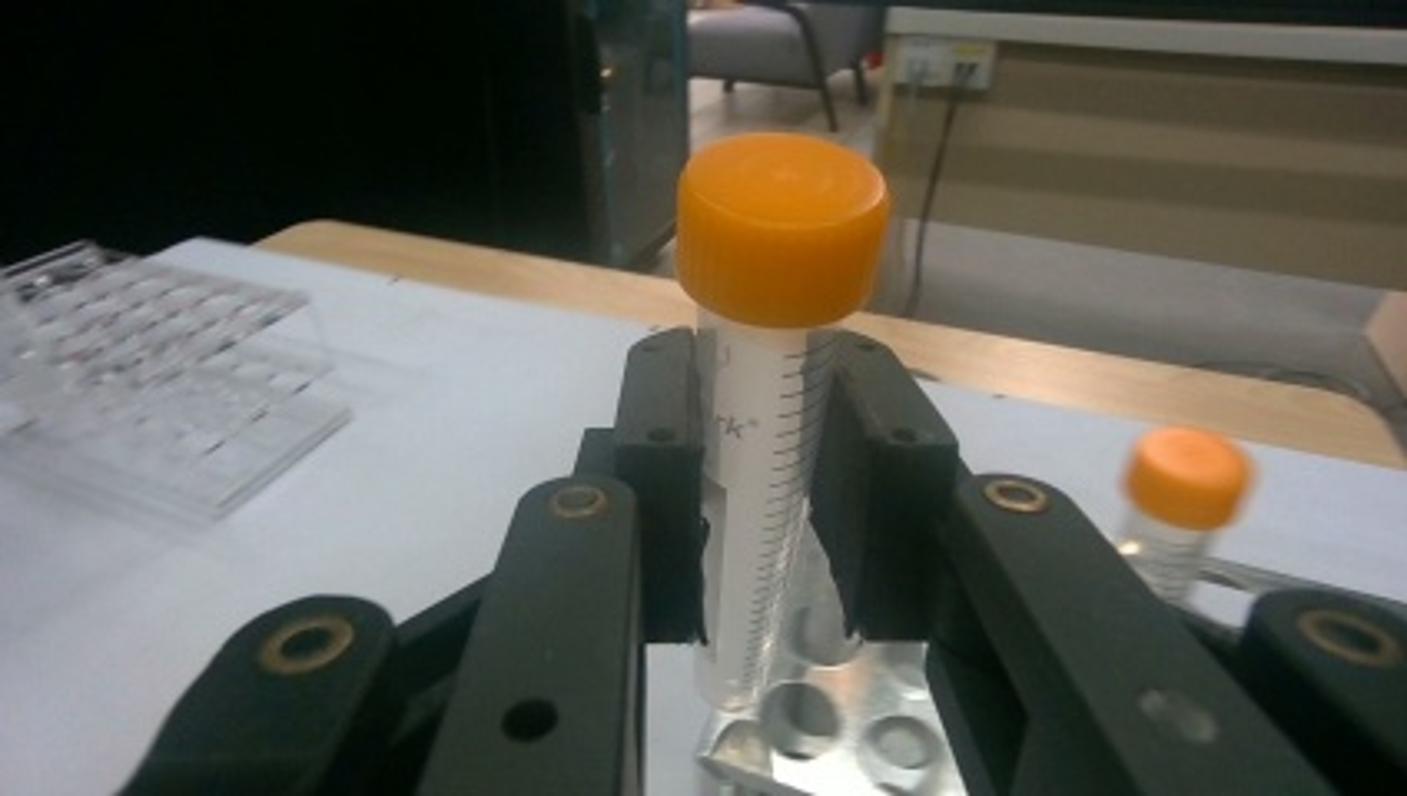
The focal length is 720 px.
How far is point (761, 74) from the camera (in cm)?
315.8
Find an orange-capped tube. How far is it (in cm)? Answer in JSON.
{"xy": [1189, 469], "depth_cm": 13.9}
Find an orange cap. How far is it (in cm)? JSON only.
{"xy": [784, 197], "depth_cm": 6.6}
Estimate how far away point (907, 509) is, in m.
0.078
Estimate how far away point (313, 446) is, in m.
0.354
